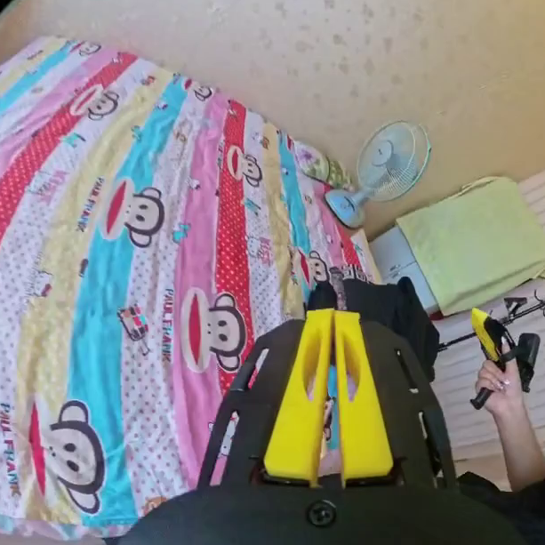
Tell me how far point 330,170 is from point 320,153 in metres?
0.110

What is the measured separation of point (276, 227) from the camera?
88.7cm

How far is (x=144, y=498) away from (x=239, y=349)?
0.371m

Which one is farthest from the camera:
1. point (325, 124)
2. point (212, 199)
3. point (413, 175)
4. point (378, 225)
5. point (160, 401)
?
point (378, 225)

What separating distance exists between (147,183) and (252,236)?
34.7cm

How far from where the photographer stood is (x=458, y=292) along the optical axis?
4.733 ft

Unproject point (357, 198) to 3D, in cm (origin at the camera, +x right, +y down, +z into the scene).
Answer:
(44.2, -41.2, 129.0)

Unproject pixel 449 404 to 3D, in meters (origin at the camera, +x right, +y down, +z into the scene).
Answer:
(1.509, 1.124, 1.586)

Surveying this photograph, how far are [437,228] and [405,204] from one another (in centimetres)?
32.3

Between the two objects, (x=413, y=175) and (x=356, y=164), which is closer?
(x=413, y=175)

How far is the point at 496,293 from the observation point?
1.279 metres

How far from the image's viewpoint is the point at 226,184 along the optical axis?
839 millimetres

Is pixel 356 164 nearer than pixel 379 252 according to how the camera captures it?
Yes

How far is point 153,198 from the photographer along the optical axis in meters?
0.628

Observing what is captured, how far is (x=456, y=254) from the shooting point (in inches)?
59.64

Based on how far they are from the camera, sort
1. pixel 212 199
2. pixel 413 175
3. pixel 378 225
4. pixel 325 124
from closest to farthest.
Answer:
pixel 212 199, pixel 413 175, pixel 325 124, pixel 378 225

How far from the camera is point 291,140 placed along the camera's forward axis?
1284 millimetres

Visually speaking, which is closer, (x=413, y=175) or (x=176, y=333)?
(x=176, y=333)

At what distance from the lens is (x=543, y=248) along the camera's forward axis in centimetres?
106.9

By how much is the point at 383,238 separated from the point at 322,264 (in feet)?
4.381

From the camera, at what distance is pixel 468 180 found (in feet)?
5.009

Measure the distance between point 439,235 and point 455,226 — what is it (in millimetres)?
147

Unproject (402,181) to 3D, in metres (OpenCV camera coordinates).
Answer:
(0.569, -0.443, 1.027)
